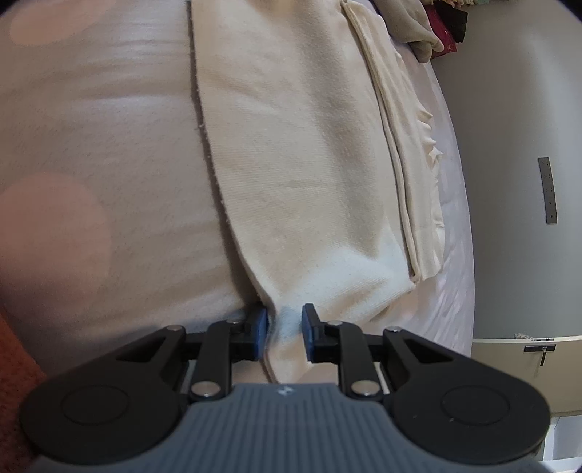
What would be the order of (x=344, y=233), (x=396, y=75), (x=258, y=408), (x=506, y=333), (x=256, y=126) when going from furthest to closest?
(x=506, y=333) → (x=396, y=75) → (x=344, y=233) → (x=256, y=126) → (x=258, y=408)

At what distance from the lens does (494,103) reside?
1211 mm

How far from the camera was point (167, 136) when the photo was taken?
0.122m

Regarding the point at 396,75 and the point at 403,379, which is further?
the point at 396,75

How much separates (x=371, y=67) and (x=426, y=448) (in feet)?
1.227

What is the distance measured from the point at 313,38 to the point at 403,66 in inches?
11.63

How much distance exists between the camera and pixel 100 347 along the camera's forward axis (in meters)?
0.094

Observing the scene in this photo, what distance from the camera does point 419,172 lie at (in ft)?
1.092

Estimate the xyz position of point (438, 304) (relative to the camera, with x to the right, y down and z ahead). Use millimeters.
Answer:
(281, 111, 441)

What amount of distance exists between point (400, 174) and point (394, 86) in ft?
0.457

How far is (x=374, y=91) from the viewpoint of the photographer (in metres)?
0.294

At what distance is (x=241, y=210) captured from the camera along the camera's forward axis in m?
0.152

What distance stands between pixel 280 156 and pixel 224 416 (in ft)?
0.522

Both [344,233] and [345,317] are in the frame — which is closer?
[345,317]

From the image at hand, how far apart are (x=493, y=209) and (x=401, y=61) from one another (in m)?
1.518

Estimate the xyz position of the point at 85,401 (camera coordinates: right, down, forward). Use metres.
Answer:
(-0.047, 0.036, 0.042)

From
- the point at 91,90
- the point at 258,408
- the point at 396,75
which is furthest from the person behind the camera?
the point at 396,75

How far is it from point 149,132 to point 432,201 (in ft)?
1.473

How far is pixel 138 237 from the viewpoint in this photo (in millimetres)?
112

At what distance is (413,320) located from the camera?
34.4cm

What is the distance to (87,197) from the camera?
94 mm

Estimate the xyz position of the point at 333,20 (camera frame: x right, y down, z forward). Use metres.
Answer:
(0.055, -0.273, 0.243)

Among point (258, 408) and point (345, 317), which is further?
point (345, 317)
